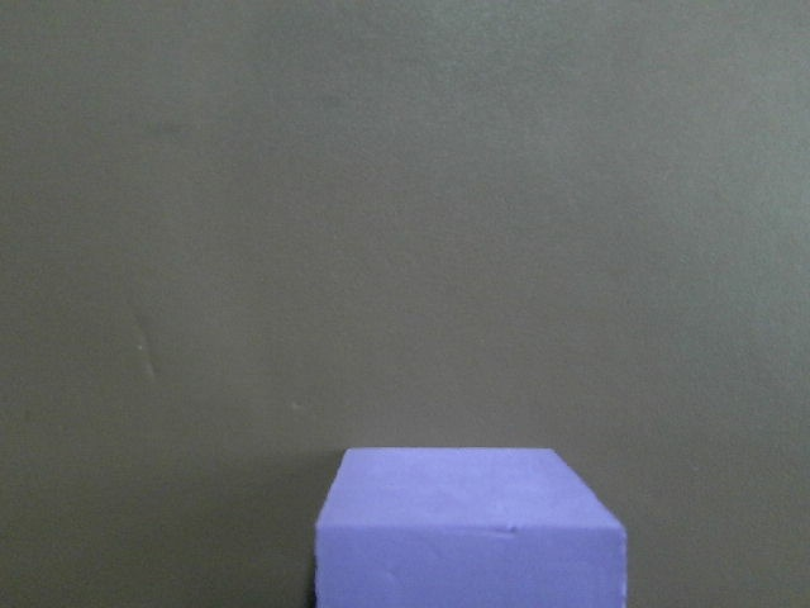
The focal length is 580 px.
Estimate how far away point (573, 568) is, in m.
0.111
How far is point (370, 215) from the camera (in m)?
0.176
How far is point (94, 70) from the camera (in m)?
0.177
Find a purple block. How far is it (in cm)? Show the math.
Position in the image: (423, 526)
Edges: (317, 528), (622, 528)
Size in pixels = 622 − 317 = 305 px
Physical size ≈ 5.8 cm
Depth = focal length × physical size / size in pixels = 580 × 5.8 / 305 = 11.0 cm
